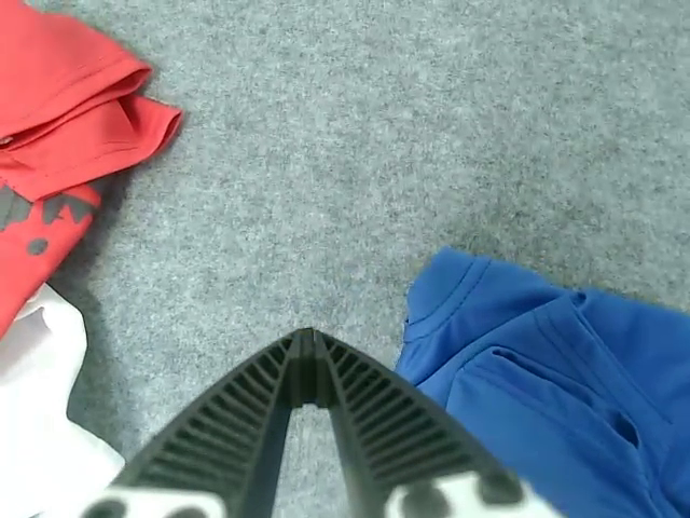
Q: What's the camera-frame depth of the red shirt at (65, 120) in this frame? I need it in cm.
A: 27 cm
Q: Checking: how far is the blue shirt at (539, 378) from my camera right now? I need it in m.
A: 0.24 m
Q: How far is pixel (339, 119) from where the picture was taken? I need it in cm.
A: 30 cm
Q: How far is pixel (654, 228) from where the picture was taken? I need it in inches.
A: 11 in
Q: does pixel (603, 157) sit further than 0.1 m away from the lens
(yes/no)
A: Yes
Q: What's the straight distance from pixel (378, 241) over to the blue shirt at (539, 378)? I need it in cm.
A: 11 cm
